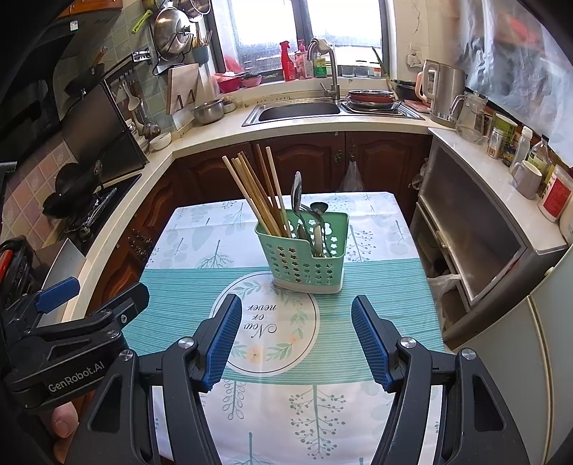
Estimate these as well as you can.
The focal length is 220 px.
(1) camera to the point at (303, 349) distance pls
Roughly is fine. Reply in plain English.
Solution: From where the picture was taken, the point at (303, 349) is about 323 millimetres away.
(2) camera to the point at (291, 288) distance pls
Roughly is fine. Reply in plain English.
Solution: From where the picture was taken, the point at (291, 288) is about 396 millimetres away.
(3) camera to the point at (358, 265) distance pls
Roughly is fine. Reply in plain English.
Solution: From where the picture was taken, the point at (358, 265) is about 421 millimetres away.
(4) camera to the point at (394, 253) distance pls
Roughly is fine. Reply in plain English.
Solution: From where the picture was taken, the point at (394, 253) is about 431 millimetres away.
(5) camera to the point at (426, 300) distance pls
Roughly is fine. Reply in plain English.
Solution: From where the picture was taken, the point at (426, 300) is about 345 millimetres away.
